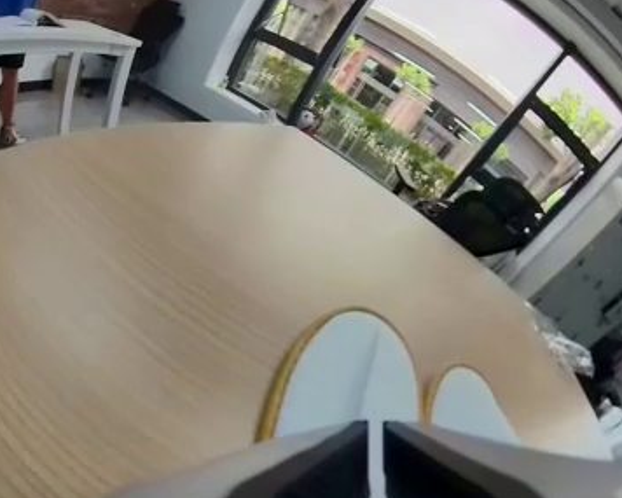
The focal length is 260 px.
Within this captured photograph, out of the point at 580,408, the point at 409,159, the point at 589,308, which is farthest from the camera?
the point at 409,159

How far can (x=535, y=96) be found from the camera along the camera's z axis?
1592 millimetres

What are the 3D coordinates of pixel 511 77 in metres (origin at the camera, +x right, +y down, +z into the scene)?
(1.568, -1.531, 1.668)

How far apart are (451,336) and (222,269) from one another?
255mm

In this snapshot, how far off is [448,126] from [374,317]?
242.1 cm

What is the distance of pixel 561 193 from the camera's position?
5.653 ft

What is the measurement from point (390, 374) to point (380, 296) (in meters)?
0.099

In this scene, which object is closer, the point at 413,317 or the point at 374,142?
the point at 413,317

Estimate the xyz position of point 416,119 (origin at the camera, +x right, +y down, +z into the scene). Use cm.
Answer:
(88.3, -117.6, 214.0)

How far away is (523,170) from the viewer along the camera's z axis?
1.865 m

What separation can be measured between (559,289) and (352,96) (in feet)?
7.843

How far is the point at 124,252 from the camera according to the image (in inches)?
6.45

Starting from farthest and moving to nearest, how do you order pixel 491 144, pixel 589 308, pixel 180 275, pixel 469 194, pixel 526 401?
pixel 491 144 > pixel 589 308 > pixel 469 194 > pixel 526 401 > pixel 180 275

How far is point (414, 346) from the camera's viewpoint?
22.0 cm

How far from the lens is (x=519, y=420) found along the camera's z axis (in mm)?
192

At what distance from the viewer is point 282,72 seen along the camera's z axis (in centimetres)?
243.2

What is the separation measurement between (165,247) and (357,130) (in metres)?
2.518

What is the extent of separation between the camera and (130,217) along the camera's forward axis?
190 mm

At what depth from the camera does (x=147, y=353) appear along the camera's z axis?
4.77 inches

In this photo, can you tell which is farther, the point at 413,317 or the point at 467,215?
the point at 467,215

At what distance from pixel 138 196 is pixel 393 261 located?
300 millimetres

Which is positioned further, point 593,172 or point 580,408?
point 593,172

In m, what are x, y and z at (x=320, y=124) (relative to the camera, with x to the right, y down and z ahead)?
(0.062, -1.143, 2.383)
